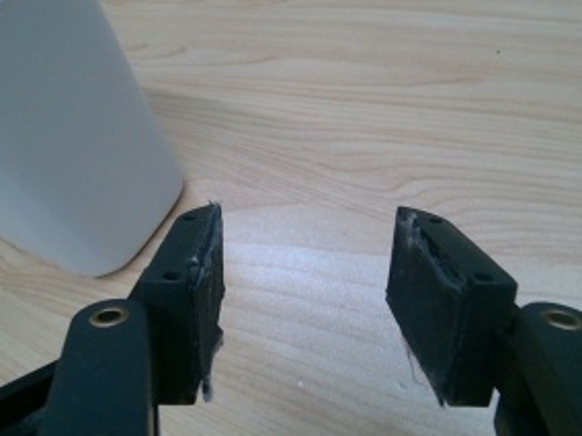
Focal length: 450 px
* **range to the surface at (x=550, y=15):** 24.2 cm.
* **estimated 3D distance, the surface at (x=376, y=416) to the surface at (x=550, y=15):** 22.6 cm.
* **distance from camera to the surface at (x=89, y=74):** 14.1 cm.
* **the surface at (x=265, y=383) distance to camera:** 15.3 cm.
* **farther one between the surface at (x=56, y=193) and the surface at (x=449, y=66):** The surface at (x=449, y=66).
